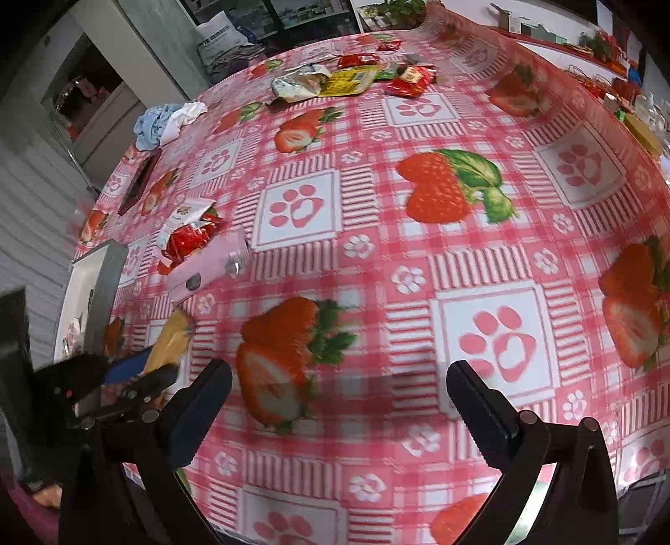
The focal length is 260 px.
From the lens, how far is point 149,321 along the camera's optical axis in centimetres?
20.7

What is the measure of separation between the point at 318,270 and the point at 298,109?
0.802 ft

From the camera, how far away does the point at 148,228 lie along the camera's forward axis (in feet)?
0.907

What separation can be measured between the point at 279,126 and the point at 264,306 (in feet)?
0.753

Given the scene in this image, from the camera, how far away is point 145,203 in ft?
1.034

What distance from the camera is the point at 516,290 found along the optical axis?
0.424 ft

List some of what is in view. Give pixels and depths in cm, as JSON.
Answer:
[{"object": "tan packet", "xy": [172, 340], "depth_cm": 17.1}, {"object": "pink packet", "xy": [210, 264], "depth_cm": 19.1}, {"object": "blue-white cloth", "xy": [163, 120], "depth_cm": 39.2}, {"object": "red packet", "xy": [189, 237], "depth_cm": 19.2}]

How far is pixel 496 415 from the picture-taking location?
0.064m

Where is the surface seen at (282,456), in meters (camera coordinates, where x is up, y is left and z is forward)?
(-0.103, 0.034, 0.130)

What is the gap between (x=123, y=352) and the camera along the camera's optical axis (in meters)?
0.206

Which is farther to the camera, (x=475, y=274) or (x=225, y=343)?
(x=225, y=343)

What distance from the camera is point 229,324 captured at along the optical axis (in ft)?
0.578

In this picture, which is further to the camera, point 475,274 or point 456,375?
point 475,274

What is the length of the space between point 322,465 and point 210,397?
83 millimetres

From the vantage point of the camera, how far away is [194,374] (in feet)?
0.552

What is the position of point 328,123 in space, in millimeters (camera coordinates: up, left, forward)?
(176, 10, 240)

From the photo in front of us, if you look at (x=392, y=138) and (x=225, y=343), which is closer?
(x=225, y=343)

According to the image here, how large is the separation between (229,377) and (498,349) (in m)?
0.139
